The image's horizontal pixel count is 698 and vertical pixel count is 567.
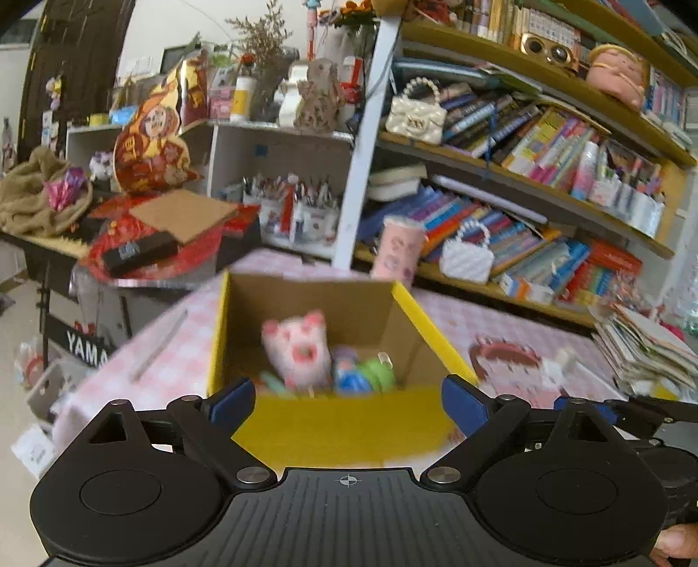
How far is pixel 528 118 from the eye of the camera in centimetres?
61.8

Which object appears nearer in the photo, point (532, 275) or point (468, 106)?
point (468, 106)

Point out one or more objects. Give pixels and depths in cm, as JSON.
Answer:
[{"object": "yellow box", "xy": [331, 423], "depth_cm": 25.6}]

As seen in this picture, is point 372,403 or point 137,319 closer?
point 372,403

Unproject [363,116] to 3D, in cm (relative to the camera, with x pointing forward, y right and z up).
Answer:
(62.4, 2.8, 39.9)

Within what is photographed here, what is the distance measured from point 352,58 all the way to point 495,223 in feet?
1.857

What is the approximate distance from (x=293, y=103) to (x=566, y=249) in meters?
0.782

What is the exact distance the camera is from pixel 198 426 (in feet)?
0.252

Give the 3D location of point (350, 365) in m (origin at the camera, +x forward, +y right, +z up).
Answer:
(0.392, 0.000, -0.078)

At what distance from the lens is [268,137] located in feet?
3.172

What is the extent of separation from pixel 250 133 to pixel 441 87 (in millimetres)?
614

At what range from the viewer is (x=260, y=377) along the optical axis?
40.4 cm

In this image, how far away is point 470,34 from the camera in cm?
51.4

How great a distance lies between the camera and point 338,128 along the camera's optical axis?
2.379 feet

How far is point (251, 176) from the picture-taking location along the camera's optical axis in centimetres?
92.5

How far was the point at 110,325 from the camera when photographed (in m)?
1.091

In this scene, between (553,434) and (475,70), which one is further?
(475,70)

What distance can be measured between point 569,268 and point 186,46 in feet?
4.921
